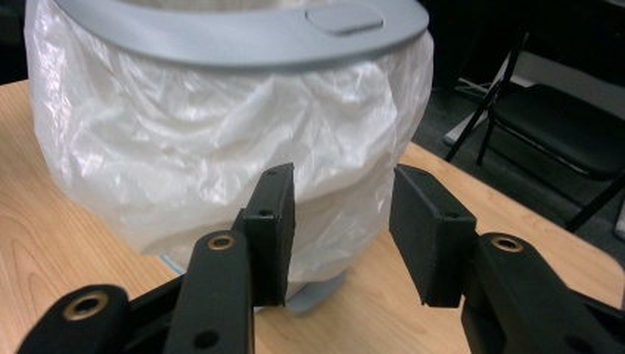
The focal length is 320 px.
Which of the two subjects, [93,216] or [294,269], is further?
[93,216]

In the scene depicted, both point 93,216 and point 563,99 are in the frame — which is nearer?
point 93,216

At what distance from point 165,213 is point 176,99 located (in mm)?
46

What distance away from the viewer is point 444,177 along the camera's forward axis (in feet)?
1.497

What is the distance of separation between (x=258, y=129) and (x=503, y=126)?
1046mm

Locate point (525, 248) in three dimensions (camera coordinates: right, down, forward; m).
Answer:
(0.044, 0.015, 0.066)

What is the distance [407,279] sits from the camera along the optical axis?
0.334 meters

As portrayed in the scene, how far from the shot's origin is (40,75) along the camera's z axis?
0.168m

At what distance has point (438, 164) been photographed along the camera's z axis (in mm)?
477

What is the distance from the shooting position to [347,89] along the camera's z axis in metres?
0.133

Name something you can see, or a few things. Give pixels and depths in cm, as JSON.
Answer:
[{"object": "white bag", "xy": [192, 161], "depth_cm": 13.1}]

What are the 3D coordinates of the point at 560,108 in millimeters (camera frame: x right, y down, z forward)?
(792, -217, 1011)

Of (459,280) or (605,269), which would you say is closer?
(459,280)

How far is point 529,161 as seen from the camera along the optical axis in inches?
57.23

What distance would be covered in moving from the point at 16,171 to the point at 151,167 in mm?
371

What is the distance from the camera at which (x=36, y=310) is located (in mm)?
272

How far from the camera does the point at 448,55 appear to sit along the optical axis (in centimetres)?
172.9

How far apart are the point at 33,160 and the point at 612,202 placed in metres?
1.899
